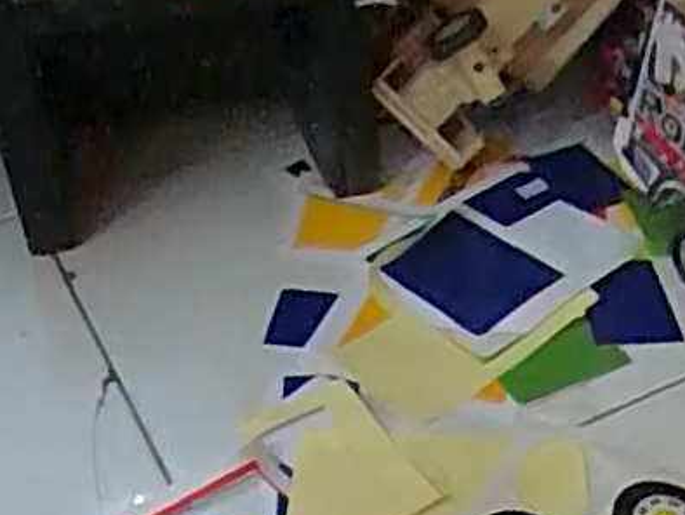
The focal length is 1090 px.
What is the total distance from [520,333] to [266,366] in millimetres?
173

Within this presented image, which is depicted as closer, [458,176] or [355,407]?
[355,407]

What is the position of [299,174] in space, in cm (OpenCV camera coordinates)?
(-3.5, -6.8, 89.8)

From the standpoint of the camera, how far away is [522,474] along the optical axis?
2.066 feet

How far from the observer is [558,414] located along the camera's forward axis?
67.4cm

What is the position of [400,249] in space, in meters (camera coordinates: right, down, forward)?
(0.043, -0.006, 0.804)

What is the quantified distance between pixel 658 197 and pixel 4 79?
58.1 centimetres

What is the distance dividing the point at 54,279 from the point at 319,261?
0.625 ft

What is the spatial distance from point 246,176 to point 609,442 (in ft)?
1.295

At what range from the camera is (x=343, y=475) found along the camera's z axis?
64.6cm

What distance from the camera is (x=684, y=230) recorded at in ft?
2.525

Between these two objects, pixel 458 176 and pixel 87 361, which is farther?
pixel 458 176

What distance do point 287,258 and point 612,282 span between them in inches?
9.25

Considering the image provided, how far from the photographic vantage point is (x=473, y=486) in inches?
24.86

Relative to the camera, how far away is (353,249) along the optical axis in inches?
31.24

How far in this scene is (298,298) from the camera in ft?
2.547

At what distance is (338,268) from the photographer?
0.794 metres

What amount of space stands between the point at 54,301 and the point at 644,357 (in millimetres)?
407

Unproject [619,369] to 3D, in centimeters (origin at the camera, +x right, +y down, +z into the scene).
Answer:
(18.2, 7.4, 70.9)

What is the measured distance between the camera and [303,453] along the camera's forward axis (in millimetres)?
660

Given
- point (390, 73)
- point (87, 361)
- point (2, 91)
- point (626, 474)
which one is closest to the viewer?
point (626, 474)

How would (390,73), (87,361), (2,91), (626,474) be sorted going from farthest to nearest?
1. (2,91)
2. (390,73)
3. (87,361)
4. (626,474)

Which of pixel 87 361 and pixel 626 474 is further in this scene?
pixel 87 361
